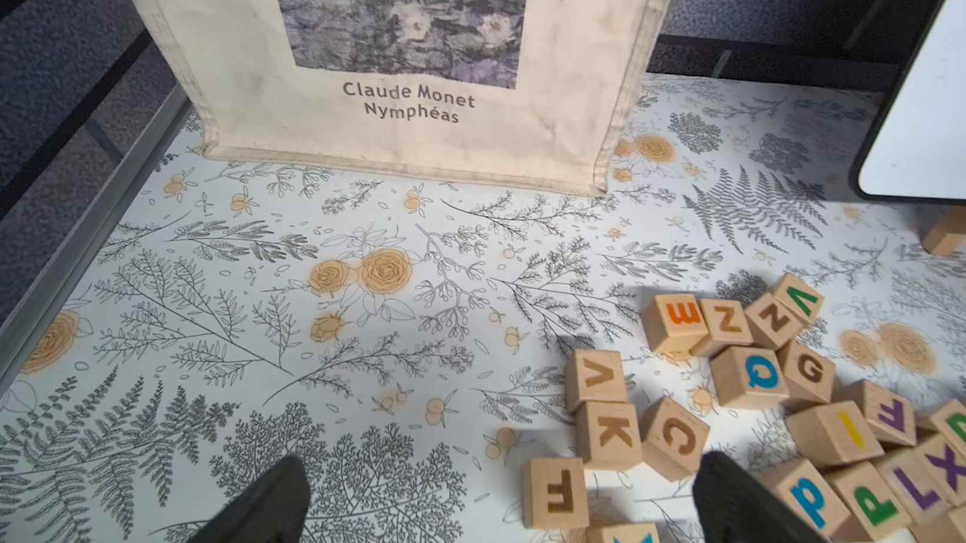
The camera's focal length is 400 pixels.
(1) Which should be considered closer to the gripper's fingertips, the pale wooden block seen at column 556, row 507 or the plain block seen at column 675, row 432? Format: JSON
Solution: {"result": "pale wooden block"}
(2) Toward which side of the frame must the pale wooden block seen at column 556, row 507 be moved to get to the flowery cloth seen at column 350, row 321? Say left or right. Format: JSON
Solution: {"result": "left"}
